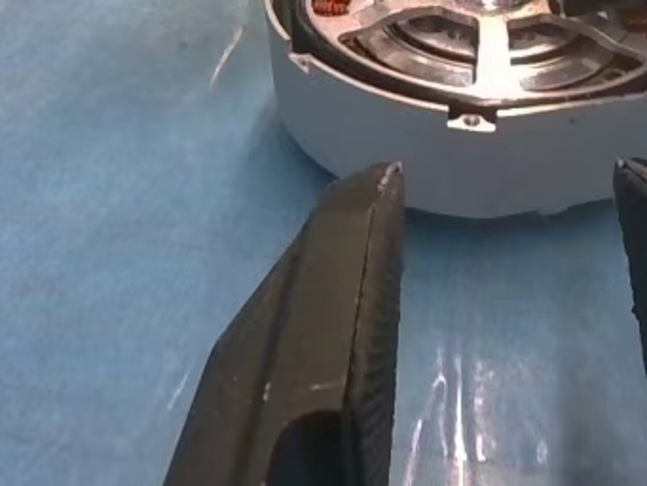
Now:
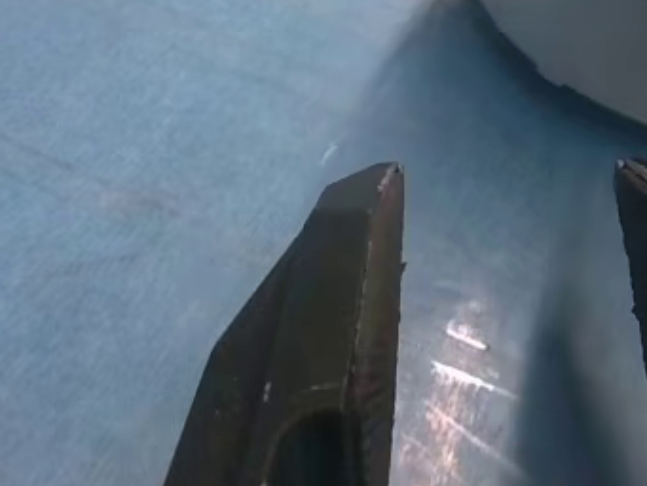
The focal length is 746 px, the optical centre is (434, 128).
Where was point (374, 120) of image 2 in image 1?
out of view
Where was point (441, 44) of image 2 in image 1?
hidden
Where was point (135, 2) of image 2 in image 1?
out of view
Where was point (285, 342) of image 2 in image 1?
on the gripper
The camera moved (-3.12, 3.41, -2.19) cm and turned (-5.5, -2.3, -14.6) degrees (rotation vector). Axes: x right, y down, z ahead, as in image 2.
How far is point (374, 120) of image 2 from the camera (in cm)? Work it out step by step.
In image 1: out of view, so can't triangulate
Depth by eye ~ 13.5 cm
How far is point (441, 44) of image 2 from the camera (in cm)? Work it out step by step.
In image 1: hidden, so can't triangulate
Depth by eye ~ 15.4 cm
